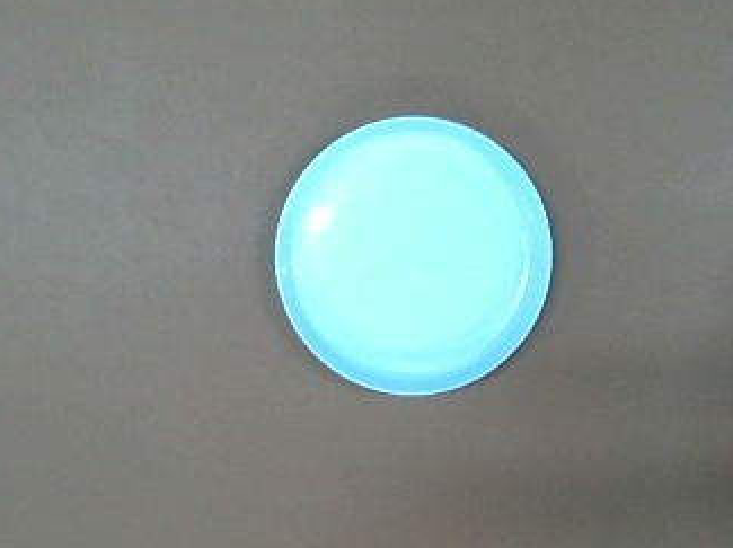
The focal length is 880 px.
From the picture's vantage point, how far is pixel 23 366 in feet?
2.02

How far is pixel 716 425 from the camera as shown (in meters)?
0.61

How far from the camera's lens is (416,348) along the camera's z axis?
0.60 meters

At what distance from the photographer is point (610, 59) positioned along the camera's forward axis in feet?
1.99

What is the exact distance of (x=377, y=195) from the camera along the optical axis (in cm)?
60.4

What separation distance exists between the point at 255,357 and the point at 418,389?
0.381 feet

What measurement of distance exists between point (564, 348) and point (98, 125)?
0.36m

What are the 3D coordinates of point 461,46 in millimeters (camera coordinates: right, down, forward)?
(64, -151, 608)

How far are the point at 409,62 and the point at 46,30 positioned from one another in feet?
0.81

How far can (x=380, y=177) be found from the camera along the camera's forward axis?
1.977 ft

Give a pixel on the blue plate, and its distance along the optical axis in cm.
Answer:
(411, 253), 60.4 cm

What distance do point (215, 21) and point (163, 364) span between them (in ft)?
0.77

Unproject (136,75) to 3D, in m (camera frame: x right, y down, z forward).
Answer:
(-0.155, -0.133, 0.612)

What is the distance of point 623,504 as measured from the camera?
609mm

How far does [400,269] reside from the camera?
1.982ft
